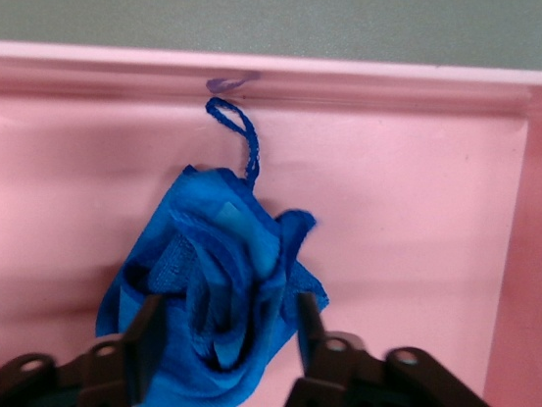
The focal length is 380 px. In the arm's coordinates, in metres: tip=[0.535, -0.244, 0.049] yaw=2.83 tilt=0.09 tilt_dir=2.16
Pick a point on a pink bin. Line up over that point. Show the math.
Pink bin: at (427, 171)
Going straight down, the gripper lands at: (230, 311)
Offset right in the image ≈ 0.112 m
Offset up in the image ≈ 0.051 m
Image right, in the arm's axes = (cos(yaw), sin(yaw)) = (cos(2.83), sin(2.83)) = (-0.952, 0.307)
Image up, in the arm's axes = (-sin(yaw), cos(yaw)) = (-0.307, -0.952)
Move = offset right * image right + offset up * image up = 0.112 * (-0.952, 0.307) + 0.051 * (-0.307, -0.952) = (-0.122, -0.014) m
Target = tip + move = (0.535, -0.244) + (-0.122, -0.014) = (0.413, -0.258) m
Distance to move = sqrt((-0.122)^2 + (-0.014)^2) = 0.123 m
Lined up already (within 0.02 m)? 0.123 >= 0.02, so no
